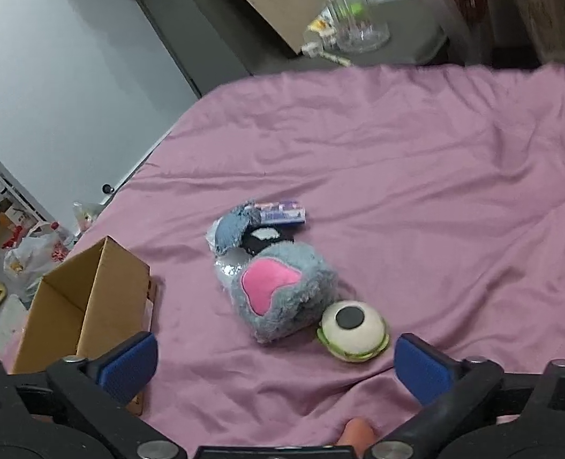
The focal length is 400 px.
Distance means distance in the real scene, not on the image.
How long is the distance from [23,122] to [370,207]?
140.1 cm

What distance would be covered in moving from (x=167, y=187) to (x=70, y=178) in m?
1.047

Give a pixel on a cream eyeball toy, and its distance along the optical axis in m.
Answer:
(353, 329), 0.299 m

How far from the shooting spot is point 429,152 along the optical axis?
0.419m

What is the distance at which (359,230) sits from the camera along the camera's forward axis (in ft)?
1.287

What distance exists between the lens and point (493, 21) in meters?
0.752

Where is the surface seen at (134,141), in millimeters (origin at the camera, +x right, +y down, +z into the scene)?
(-639, -386, 1626)

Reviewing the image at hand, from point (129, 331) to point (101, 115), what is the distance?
1.360 metres

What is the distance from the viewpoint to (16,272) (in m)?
1.305

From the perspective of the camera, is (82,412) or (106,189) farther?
(106,189)

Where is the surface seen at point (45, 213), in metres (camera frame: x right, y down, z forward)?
(-0.938, -0.070, 1.390)

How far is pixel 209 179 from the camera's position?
0.585m

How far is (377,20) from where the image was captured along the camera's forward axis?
2.318 feet

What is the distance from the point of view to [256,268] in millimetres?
323

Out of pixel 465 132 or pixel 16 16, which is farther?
pixel 16 16

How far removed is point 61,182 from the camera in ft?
4.614

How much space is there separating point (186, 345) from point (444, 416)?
35.9cm
